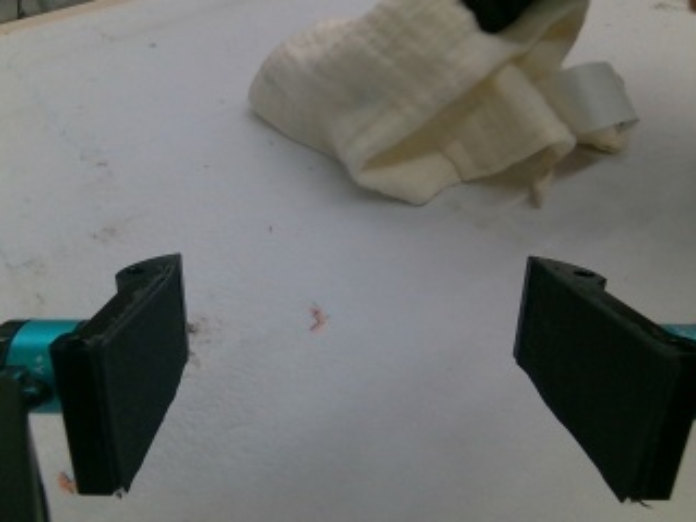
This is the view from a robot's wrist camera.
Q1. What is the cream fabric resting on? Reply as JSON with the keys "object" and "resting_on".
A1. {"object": "cream fabric", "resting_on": "white surface"}

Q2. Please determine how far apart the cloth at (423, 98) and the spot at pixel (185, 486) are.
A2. Around 7.2 in.

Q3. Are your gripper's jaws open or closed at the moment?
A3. Your gripper's jaws are open, with a wide gap between them.

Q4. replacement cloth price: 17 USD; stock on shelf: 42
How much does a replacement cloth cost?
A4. 17 USD

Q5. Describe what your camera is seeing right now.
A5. A crumpled cream cloth with a pale tag lies on a marked white surface, beyond two black gripper jaws with teal parts beside them.

